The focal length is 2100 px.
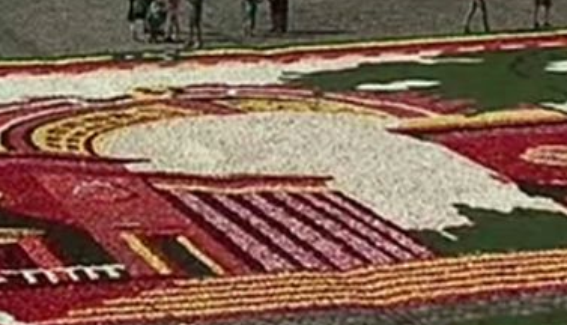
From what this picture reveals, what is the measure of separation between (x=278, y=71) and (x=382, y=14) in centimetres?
612

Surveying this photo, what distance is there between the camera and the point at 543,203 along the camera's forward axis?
24.9 meters

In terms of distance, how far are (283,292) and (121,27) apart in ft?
54.7

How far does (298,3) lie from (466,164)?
45.0 feet

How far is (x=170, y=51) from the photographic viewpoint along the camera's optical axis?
34.8 m

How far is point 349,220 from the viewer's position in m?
23.9

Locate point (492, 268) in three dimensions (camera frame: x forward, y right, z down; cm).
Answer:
(2219, 219, 111)

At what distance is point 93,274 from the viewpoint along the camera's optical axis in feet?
71.3

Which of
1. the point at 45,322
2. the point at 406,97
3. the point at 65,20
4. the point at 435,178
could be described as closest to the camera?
the point at 45,322

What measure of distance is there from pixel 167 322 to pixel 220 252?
104 inches

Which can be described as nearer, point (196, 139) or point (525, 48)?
point (196, 139)

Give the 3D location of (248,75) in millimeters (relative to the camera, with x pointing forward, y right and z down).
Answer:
(32648, -537, -1343)

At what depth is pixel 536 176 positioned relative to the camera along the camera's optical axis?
26.1 metres

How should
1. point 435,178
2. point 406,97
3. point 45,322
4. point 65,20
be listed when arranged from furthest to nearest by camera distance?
point 65,20
point 406,97
point 435,178
point 45,322

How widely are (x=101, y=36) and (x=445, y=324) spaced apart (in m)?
17.0

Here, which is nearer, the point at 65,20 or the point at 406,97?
the point at 406,97

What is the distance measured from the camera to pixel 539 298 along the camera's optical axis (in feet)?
69.2

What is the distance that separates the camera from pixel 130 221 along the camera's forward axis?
23.8m

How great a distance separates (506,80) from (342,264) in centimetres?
1066

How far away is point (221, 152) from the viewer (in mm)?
27105

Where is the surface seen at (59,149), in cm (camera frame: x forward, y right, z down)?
(2716, -290, -17)

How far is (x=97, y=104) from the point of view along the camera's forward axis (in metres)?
30.2

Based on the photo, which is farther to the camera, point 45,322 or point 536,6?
point 536,6
